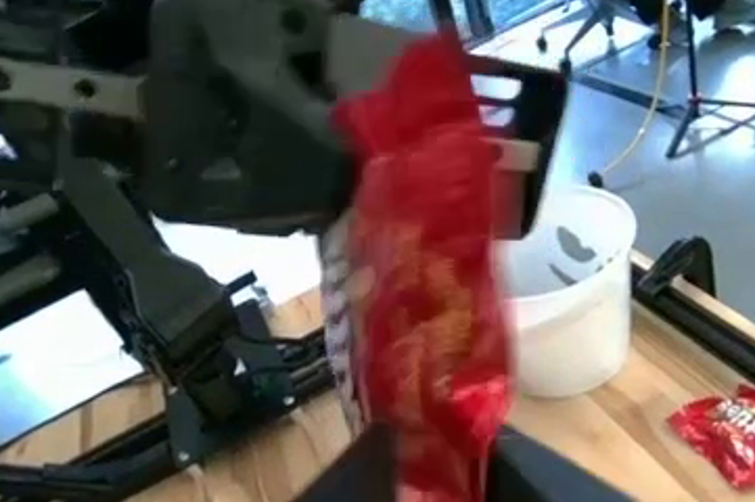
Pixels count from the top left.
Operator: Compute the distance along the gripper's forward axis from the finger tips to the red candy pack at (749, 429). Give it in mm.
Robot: 298
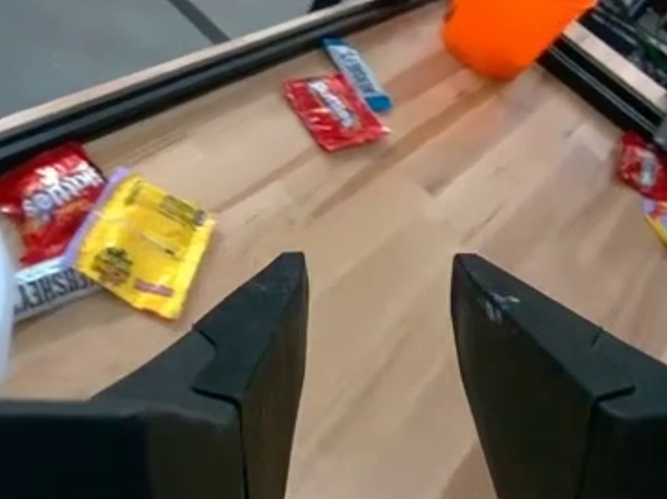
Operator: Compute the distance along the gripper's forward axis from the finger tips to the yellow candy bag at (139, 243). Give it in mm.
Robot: 231
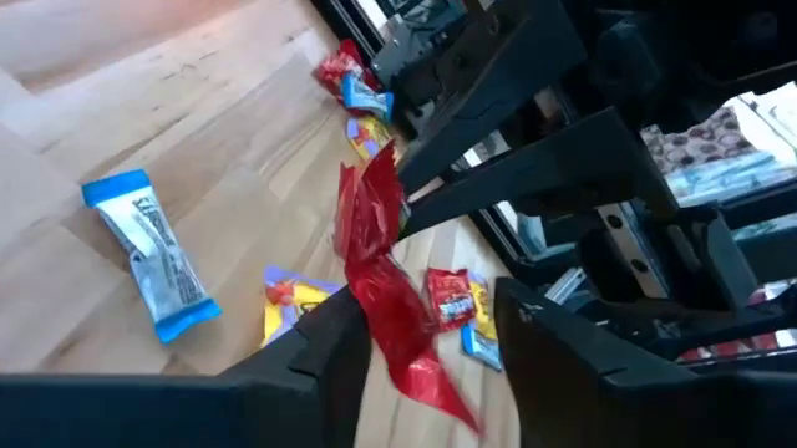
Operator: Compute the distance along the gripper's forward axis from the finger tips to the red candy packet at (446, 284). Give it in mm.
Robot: 313
